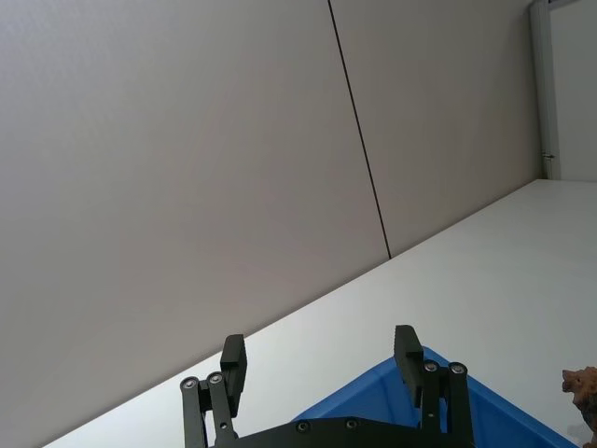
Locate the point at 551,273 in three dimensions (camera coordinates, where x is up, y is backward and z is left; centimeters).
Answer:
(-7.4, -49.6, -34.3)

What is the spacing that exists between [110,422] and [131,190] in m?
0.291

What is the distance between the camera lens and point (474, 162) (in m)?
0.709

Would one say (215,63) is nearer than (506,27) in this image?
Yes

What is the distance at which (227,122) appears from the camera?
498mm

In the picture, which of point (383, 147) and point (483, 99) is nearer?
point (383, 147)

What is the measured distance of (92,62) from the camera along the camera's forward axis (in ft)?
1.381

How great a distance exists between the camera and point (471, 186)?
71.7 centimetres

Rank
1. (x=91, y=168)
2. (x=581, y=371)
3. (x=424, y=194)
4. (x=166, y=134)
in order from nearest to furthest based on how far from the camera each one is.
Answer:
(x=581, y=371), (x=91, y=168), (x=166, y=134), (x=424, y=194)

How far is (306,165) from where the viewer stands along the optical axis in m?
0.558

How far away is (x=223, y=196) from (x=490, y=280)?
39.5 cm

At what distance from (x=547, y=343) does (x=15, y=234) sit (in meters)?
0.591

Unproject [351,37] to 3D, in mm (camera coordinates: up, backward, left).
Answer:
(275, -557, -78)

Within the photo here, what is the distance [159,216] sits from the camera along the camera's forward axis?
476mm

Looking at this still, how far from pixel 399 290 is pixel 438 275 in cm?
6.6

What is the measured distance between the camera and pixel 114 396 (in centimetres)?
48.2

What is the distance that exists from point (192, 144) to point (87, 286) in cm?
21.9

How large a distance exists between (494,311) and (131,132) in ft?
1.649

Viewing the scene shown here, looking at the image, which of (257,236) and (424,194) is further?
(424,194)

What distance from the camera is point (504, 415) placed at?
25.5cm

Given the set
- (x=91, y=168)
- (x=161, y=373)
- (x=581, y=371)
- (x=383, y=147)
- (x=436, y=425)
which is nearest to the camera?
(x=436, y=425)

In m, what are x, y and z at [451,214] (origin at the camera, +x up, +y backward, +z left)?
(0.008, -0.709, -0.294)

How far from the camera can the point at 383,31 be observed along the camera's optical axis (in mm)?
578
